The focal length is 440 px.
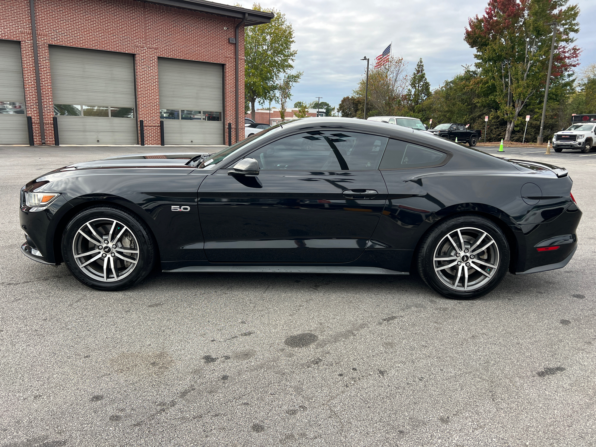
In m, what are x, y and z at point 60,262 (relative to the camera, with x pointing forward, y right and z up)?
(3.76, -2.05, -0.34)

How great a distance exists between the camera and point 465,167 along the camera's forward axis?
3.67 m

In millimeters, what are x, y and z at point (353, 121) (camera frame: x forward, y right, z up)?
(3820, 488, 890)

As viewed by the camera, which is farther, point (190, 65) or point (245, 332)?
point (190, 65)

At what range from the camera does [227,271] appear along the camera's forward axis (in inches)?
144

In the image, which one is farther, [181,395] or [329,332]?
[329,332]

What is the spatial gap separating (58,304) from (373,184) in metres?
2.67

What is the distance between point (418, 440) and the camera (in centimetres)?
202

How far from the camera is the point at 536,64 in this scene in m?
37.2

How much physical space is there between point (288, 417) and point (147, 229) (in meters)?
2.11

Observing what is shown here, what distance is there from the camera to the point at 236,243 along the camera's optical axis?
11.8ft

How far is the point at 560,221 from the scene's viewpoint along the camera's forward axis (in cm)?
364

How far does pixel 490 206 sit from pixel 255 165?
1935mm

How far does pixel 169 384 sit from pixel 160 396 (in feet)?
0.38

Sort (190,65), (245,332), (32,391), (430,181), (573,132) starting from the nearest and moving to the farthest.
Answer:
(32,391) < (245,332) < (430,181) < (190,65) < (573,132)

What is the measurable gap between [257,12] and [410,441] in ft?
79.6

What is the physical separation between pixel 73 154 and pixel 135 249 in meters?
14.9

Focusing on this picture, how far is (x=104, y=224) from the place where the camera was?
12.0ft

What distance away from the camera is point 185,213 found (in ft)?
11.7

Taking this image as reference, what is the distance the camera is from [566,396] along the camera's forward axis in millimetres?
2383

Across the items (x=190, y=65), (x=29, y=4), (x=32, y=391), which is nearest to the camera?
(x=32, y=391)

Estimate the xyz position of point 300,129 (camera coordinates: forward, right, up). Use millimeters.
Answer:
(3695, 21, 795)
